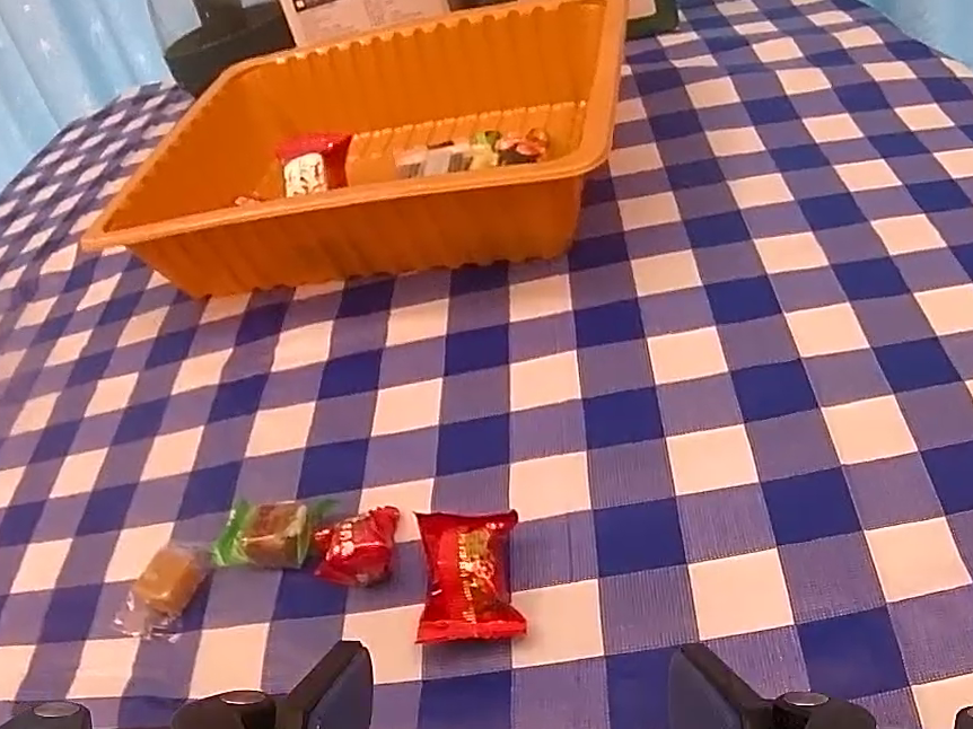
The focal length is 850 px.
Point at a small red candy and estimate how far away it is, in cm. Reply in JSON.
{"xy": [357, 544], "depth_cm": 26.6}
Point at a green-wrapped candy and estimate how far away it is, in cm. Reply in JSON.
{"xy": [272, 533], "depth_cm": 28.5}
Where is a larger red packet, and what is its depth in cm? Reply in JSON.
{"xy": [467, 576], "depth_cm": 25.1}
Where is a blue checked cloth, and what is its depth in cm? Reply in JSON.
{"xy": [919, 412], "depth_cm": 27.0}
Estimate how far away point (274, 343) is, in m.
0.388
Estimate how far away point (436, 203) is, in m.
0.350
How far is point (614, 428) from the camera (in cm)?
30.1
